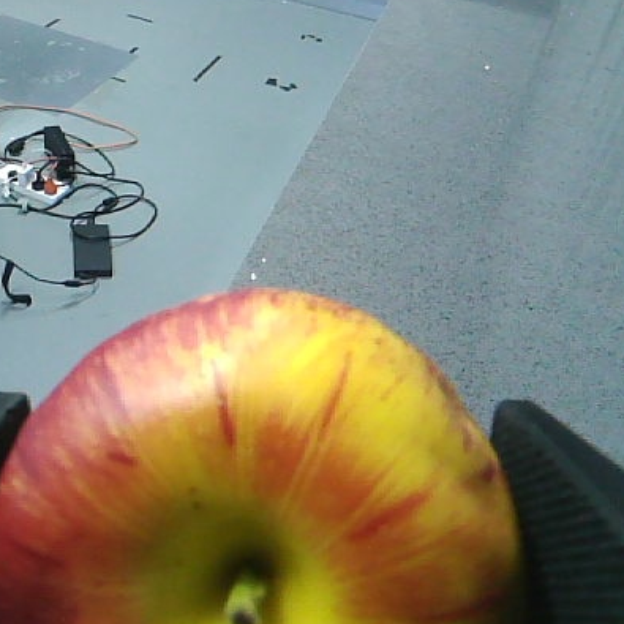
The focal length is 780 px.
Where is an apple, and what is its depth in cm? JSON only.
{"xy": [250, 471], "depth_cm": 9.3}
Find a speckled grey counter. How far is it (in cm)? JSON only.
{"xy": [518, 220], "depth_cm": 96.2}
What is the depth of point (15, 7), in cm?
338.0
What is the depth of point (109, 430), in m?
0.096
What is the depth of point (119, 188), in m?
2.409
